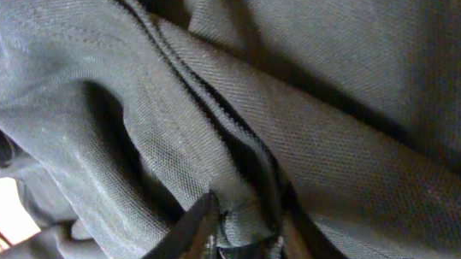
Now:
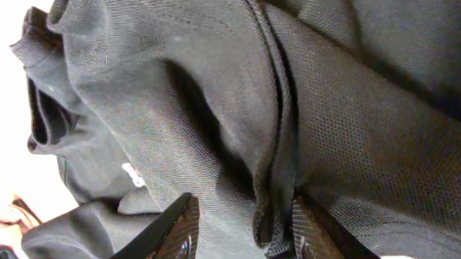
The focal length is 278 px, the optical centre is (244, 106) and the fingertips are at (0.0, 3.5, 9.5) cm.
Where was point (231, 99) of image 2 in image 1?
[142, 120]
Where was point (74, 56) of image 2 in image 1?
out of view
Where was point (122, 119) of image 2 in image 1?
[38, 145]
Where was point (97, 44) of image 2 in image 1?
[1, 67]
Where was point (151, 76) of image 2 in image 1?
[68, 99]
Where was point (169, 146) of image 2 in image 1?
[87, 173]
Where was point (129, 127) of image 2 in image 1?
[46, 154]
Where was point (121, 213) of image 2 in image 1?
[74, 238]
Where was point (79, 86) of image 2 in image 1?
out of view
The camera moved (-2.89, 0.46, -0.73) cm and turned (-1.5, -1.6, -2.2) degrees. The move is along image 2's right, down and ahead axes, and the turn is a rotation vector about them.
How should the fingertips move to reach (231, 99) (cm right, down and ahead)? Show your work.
Same point in image 1: (142, 120)
Lens distortion: small
Corrected for the turn = (142, 120) rotated by (1.5, 1.6, 2.2) degrees = (150, 109)
Disparity in x = 150 − 231 = -81 px
Pixels from centre = 150 − 244 = -94 px
Depth = (focal length × move right − pixels from centre × move ahead) ÷ disparity = (278 × (-2.89) − (-94) × (-0.73)) ÷ (-81) = (-803.42 − 68.62) ÷ (-81) = -872.04 ÷ (-81) = 10.8 cm
Right of the camera = (x − centre x) × depth ÷ focal length = (231 − 244) × 10.8 ÷ 278 = -0.5 cm
Down from the camera = (y − centre y) × depth ÷ focal length = (99 − 106) × 10.8 ÷ 278 = -0.3 cm
From the fingertips = (right, down, depth) − fingertips = (-0.5, -0.3, 10.8) − (0.0, 3.5, 9.5) = (-0.5, -3.8, 1.3) cm
Would closing now pinch that exact spot? no
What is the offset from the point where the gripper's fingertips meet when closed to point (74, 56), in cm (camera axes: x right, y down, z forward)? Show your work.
Same point in image 1: out of view, so can't triangulate
Estimated depth ≈ 12.2 cm
Right of the camera = (x − centre x) × depth ÷ focal length = (74 − 244) × 12.2 ÷ 278 = -7.5 cm
Down from the camera = (y − centre y) × depth ÷ focal length = (56 − 106) × 12.2 ÷ 278 = -2.2 cm
From the fingertips = (right, down, depth) − fingertips = (-7.5, -2.2, 12.2) − (0.0, 3.5, 9.5) = (-7.5, -5.7, 2.7) cm
Would closing now pinch that exact spot? no
